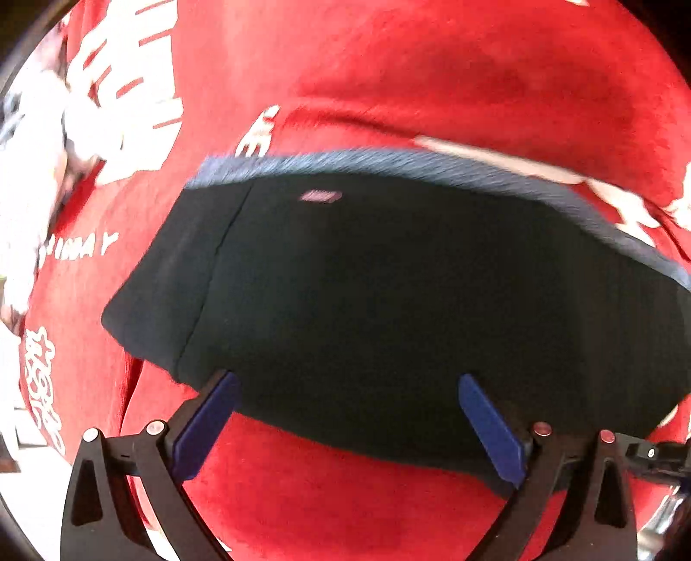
1. Is the surface at (x=561, y=307) more in the foreground than the surface at (x=474, y=476)? (yes/no)
No.
2. So how far away from us is the surface at (x=272, y=461) in this picture?
Around 0.13 m.
3. what is distance between the surface at (x=276, y=369) and the surface at (x=397, y=450)
Around 0.08 m.
4. Can you tell me whether the surface at (x=276, y=369) or the surface at (x=397, y=450) is closer to the camera?
The surface at (x=397, y=450).
5. Range to the surface at (x=203, y=497)?
Around 0.12 m.
6. dist the surface at (x=482, y=227) to the surface at (x=203, y=497)?
Around 0.26 m.
